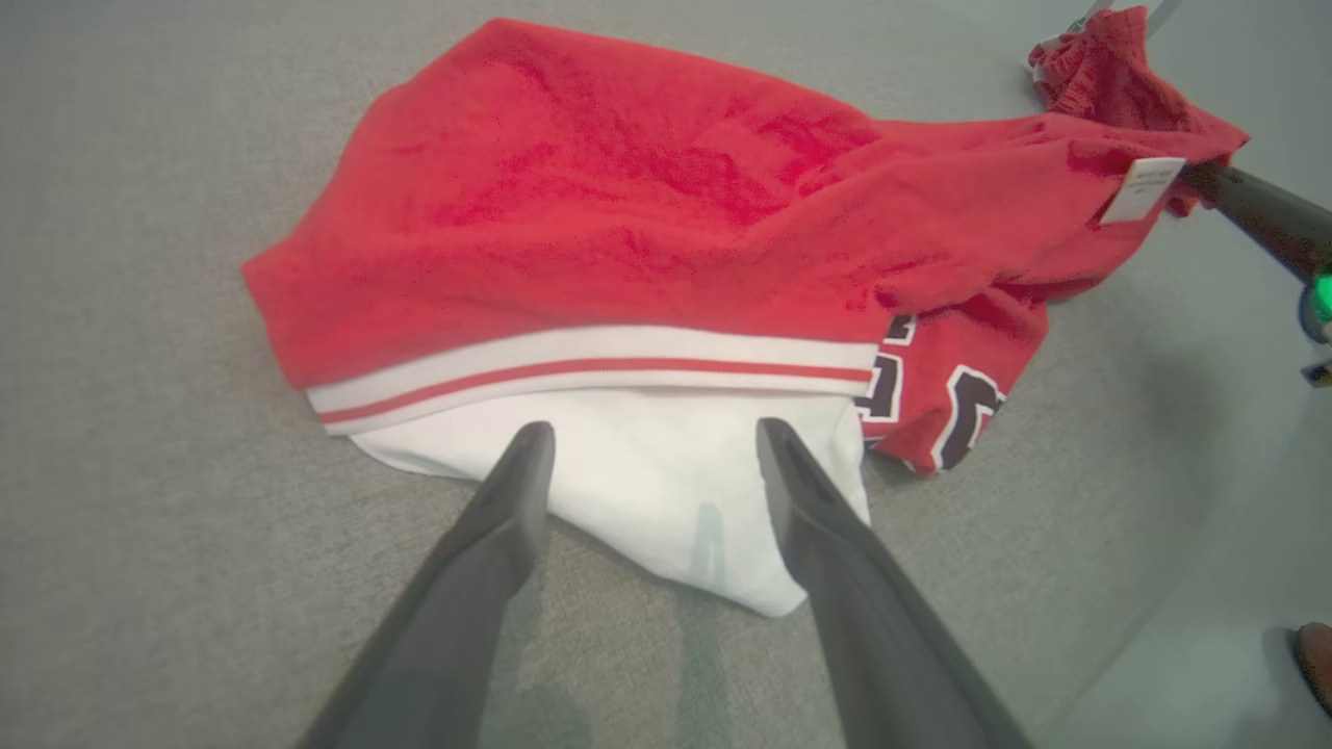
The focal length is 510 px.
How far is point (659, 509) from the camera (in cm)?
14.4
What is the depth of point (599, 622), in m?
0.140
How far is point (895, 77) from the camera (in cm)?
33.7
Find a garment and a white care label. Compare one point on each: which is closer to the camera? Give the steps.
Garment: at (617, 246), depth: about 14.3 cm
White care label: at (1153, 173), depth: about 21.8 cm
Compare the depths: 14.3 < 21.8
Closer to the camera: garment
